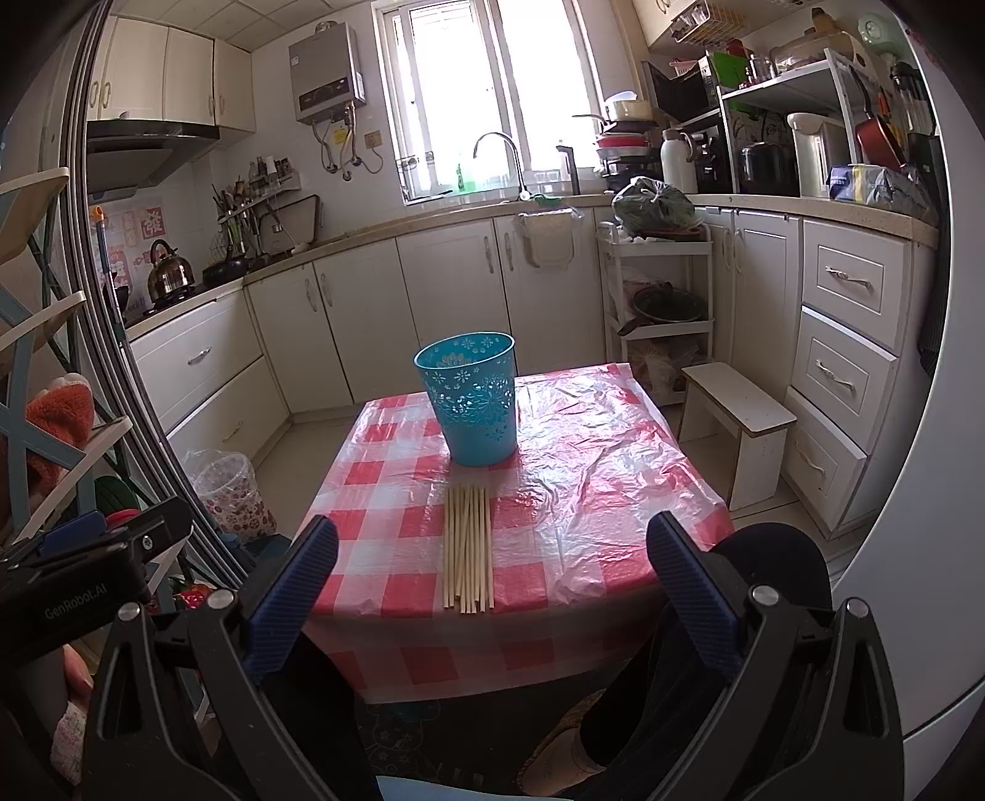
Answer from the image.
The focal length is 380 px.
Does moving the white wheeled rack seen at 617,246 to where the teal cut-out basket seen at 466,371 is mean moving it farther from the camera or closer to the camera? Closer.
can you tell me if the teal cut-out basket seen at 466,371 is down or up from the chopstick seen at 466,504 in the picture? Up.
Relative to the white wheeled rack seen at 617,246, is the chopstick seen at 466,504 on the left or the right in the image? Left.
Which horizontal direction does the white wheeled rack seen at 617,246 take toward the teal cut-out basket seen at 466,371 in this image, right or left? Left.
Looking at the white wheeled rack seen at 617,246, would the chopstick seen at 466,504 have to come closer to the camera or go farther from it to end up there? Farther.
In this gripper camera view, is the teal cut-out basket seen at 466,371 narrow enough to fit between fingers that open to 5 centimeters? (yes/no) No.
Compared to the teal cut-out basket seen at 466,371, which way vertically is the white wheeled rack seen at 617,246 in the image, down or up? Up.
